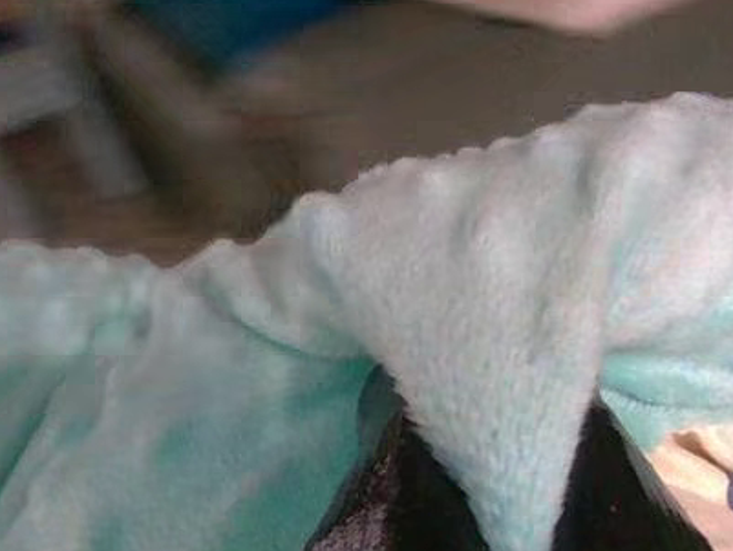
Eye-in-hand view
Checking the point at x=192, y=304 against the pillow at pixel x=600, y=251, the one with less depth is the pillow at pixel x=600, y=251.
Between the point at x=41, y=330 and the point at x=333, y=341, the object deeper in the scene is the point at x=41, y=330.
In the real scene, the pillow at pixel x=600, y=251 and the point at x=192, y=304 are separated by 78 mm, point to point.
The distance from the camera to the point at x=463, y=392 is 67 mm.
